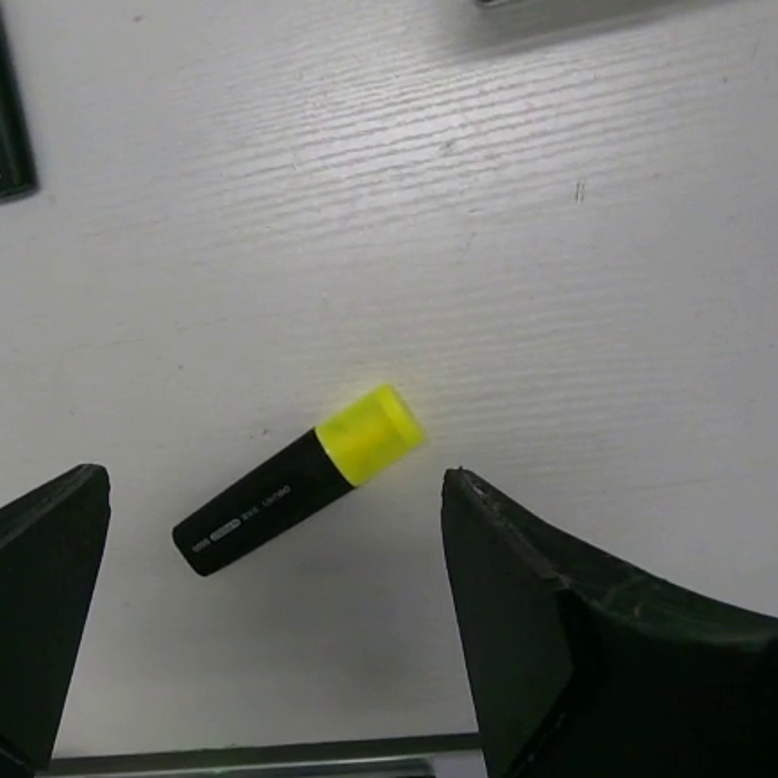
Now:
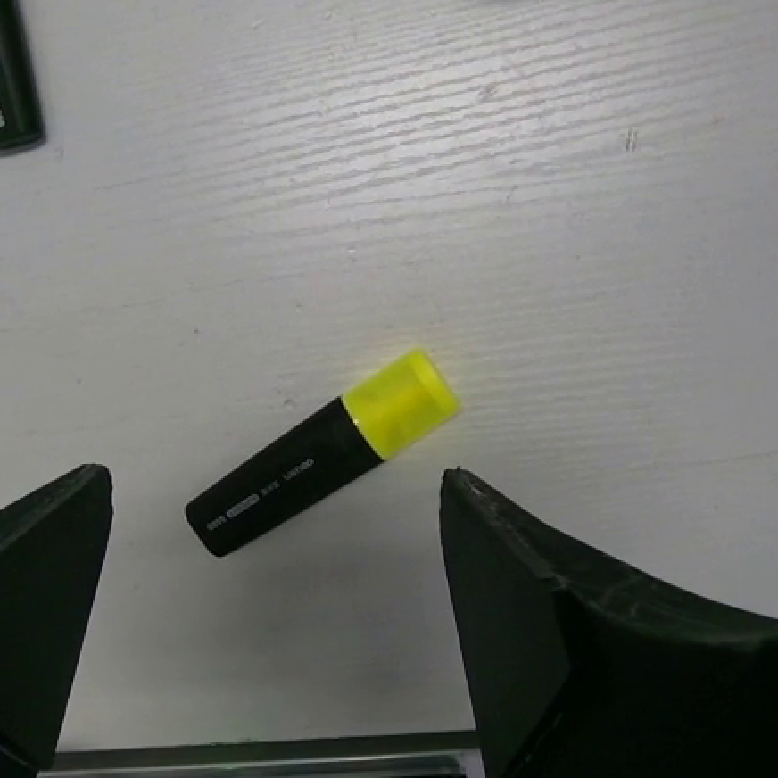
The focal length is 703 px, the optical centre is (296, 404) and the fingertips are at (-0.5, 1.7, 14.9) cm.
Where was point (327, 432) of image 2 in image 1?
[301, 462]
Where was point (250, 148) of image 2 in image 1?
[229, 198]
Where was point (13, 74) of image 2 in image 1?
[8, 130]
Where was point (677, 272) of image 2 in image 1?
[623, 312]
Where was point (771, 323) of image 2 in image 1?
[711, 359]
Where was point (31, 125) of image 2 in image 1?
[25, 177]
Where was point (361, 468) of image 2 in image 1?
[333, 494]
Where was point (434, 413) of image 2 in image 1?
[400, 445]
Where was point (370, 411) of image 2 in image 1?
[341, 442]
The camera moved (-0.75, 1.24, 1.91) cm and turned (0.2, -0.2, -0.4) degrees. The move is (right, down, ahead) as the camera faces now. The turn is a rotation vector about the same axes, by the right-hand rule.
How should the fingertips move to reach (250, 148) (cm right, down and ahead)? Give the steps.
Match in image 1: (229, 198)
Lens distortion: small
Without the rotation = (229, 198) rotated by (-0.2, 0.2, 0.4) degrees = (233, 200)
Disparity in y = 200 - 148 = 52 px
Pixels from centre = 200 - 404 = -204 px
Depth = (focal length · move down - pixels from centre · move ahead) / disparity = (703 · 1.24 - (-204) · 1.91) / 52 = (871.72 - (-389.64)) / 52 = 1261.36 / 52 = 24.3 cm
Right of the camera = (x - centre x) · depth / focal length = (250 - 296) · 24.3 / 703 = -1.6 cm
Down from the camera = (y - centre y) · depth / focal length = (148 - 404) · 24.3 / 703 = -8.8 cm
From the fingertips = (right, down, depth) - fingertips = (-1.6, -8.8, 24.3) - (-0.5, 1.7, 14.9) = (-1.1, -10.5, 9.4) cm
Between the fingers? no
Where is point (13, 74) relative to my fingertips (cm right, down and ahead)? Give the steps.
Match in image 1: (8, 130)
Lens distortion: small
Without the rotation = (8, 130) rotated by (-0.2, 0.2, 0.4) degrees = (13, 131)
Disparity in y = 131 - 74 = 57 px
Pixels from centre = 131 - 404 = -273 px
Depth = (focal length · move down - pixels from centre · move ahead) / disparity = (703 · 1.24 - (-273) · 1.91) / 57 = (871.72 - (-521.43)) / 57 = 1393.15 / 57 = 24.4 cm
Right of the camera ≈ -10.0 cm
Down from the camera ≈ -11.6 cm
From the fingertips = (right, down, depth) - fingertips = (-10.0, -11.6, 24.4) - (-0.5, 1.7, 14.9) = (-9.5, -13.3, 9.5) cm
Between the fingers? no
